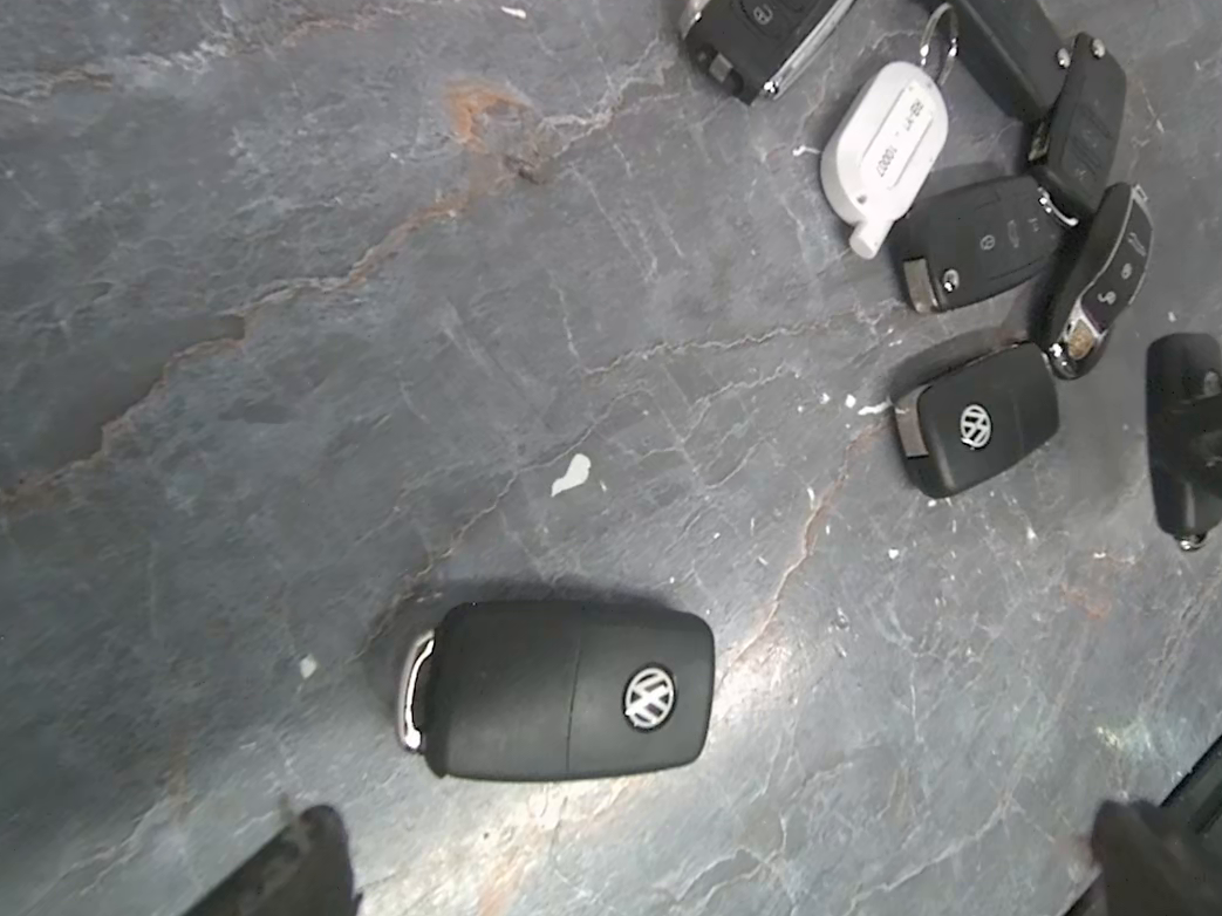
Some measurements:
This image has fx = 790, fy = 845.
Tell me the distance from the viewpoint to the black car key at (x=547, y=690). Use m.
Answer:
0.162 m
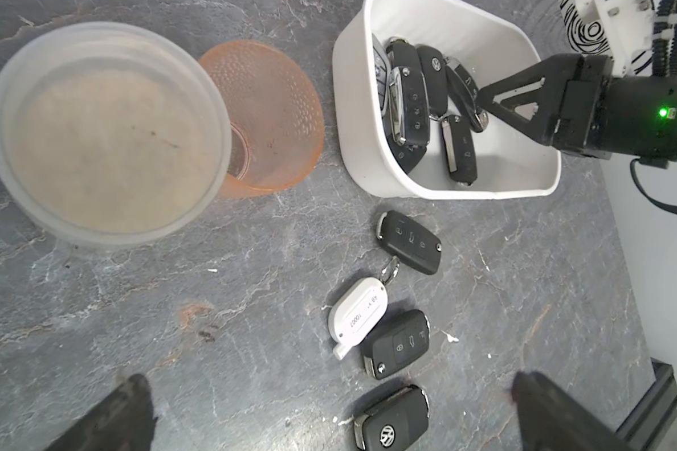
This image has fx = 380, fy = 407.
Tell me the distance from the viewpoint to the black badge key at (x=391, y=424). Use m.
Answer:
0.272 m
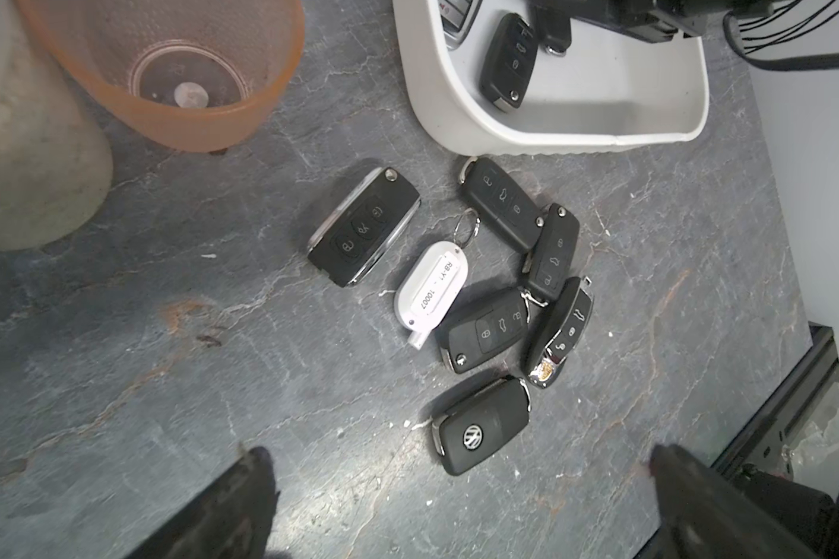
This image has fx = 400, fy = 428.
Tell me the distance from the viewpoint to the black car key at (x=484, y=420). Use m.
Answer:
0.234 m
